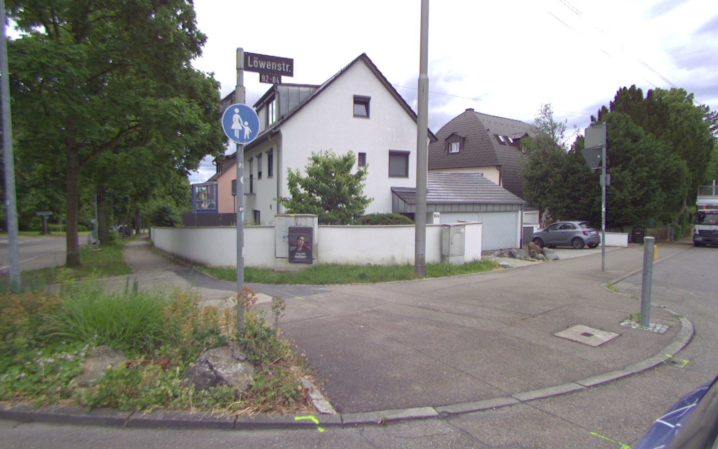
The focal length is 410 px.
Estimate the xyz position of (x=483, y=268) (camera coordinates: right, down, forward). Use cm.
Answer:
(332, 111, 1099)

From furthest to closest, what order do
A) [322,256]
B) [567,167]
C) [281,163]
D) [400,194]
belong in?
[567,167]
[400,194]
[281,163]
[322,256]

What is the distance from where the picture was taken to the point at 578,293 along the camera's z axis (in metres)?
7.73

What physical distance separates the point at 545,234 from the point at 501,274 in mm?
15544

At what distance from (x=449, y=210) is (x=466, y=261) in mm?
9496

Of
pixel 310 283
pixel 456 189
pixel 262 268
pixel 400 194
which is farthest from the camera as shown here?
pixel 456 189

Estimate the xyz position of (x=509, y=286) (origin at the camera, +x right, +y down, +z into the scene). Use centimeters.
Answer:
(303, 121, 836)

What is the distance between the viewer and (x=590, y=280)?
31.5 feet

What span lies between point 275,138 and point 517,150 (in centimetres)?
2362

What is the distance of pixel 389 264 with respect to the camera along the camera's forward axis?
10220 millimetres

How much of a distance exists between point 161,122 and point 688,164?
1184 inches

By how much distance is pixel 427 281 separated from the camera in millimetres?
8743

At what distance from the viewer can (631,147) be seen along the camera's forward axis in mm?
26161

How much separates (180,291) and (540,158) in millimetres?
27981

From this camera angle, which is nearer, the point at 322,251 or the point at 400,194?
the point at 322,251

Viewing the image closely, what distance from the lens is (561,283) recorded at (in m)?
8.98

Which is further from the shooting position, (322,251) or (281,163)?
(281,163)

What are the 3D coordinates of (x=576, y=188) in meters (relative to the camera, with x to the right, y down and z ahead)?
(14.82, -2.35, 28.31)

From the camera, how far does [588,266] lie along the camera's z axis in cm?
1238

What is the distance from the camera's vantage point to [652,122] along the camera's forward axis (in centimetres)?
3266

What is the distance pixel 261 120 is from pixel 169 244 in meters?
14.9

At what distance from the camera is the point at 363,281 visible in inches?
345

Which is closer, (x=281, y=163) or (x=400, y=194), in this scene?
(x=281, y=163)
